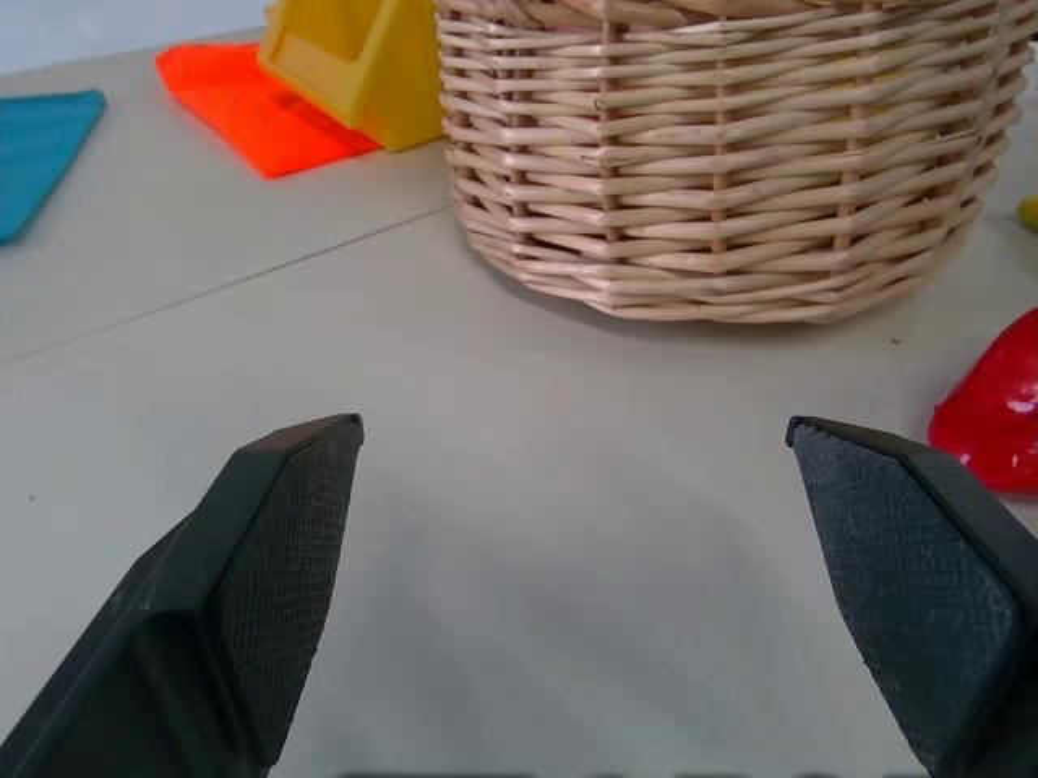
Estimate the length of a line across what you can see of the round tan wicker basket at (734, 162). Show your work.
Actual size: about 17.7 cm
Endpoints: (448, 162), (996, 162)
Size in the image = 996 - 448 = 548 px
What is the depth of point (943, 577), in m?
0.066
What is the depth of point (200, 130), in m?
0.393
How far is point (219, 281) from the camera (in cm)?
26.3
